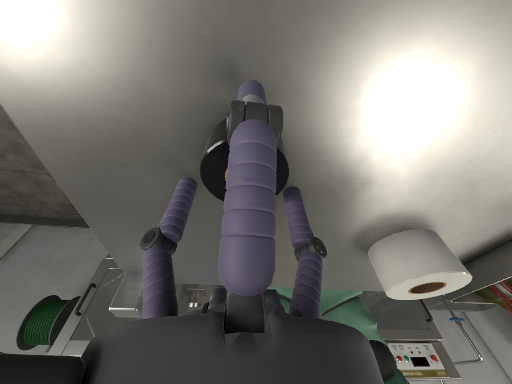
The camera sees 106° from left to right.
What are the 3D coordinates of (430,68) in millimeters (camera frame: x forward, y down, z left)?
(108, -69, -98)

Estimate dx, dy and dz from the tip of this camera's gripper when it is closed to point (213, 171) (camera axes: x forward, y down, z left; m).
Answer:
(-0.012, 0.002, 0.018)

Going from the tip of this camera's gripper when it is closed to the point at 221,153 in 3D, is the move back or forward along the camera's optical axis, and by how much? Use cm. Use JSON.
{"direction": "back", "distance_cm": 2.1}

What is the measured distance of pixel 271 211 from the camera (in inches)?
1.89

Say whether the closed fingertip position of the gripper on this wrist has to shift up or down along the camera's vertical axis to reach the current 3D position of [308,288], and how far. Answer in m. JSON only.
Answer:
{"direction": "down", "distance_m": 0.063}

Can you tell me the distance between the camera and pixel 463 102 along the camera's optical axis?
12.2cm

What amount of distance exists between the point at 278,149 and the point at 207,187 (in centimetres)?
5.2

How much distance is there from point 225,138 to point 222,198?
0.045 m

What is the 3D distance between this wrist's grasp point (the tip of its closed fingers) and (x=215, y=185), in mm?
21

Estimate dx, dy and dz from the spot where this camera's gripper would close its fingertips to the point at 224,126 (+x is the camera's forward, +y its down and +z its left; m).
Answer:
(-0.013, -0.025, 0.011)

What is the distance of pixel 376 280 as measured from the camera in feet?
1.052

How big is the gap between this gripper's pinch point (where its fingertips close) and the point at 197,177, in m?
0.050

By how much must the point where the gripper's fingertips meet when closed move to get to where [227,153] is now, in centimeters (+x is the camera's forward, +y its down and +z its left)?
(-2.1, -0.7, 0.8)

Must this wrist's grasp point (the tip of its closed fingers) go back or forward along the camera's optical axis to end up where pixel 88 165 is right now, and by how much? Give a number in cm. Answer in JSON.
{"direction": "forward", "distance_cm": 1.9}

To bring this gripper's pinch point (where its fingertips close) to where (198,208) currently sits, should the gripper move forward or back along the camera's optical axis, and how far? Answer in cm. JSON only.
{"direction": "forward", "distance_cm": 5.6}

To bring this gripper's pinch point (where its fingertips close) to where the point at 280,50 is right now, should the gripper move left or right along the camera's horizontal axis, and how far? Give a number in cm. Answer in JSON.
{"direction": "right", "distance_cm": 2.1}

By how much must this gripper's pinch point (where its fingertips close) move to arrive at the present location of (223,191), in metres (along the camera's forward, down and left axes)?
(0.000, 0.015, 0.014)

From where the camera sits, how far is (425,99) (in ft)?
0.393

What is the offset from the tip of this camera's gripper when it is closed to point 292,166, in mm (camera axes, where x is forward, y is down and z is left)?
(24, -5, -37)

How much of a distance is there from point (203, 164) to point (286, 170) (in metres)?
0.050
